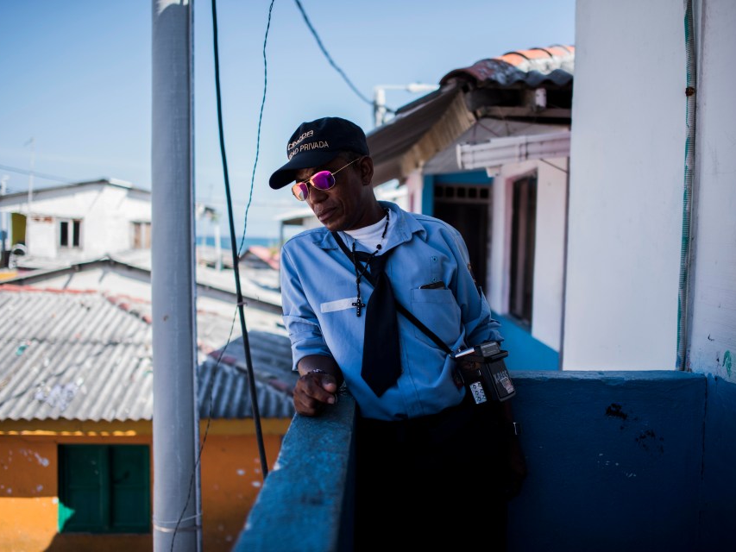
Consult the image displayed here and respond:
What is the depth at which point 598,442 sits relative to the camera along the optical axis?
2257 millimetres

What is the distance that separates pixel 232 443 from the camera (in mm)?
8433

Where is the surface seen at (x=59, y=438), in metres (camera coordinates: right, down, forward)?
(-4.36, 2.31, 8.40)

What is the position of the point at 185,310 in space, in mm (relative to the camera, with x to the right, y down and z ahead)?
(-863, 161, 2794)

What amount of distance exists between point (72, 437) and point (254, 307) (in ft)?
18.4

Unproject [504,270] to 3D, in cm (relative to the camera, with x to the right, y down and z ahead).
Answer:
(195, -8, 840)

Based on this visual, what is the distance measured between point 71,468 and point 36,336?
90.9 inches

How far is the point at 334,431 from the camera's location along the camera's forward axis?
1646mm

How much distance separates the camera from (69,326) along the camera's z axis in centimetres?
1012

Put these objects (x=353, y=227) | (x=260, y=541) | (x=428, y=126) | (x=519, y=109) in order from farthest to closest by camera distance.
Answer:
(x=428, y=126) → (x=519, y=109) → (x=353, y=227) → (x=260, y=541)

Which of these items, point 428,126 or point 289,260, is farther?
point 428,126

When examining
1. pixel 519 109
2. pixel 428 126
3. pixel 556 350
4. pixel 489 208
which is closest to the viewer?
pixel 519 109

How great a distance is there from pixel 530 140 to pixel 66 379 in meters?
7.10

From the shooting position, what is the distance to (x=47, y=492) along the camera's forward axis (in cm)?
871

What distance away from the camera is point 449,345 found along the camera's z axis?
1.95 metres

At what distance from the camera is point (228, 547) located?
8.40 meters

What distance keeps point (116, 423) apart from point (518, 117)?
6082 mm

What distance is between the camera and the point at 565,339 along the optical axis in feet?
13.2

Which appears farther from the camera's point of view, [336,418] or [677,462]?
[677,462]

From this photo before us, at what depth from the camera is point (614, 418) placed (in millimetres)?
2251

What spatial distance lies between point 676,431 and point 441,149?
5232 mm

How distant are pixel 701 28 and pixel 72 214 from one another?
2927cm

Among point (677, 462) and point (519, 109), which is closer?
point (677, 462)
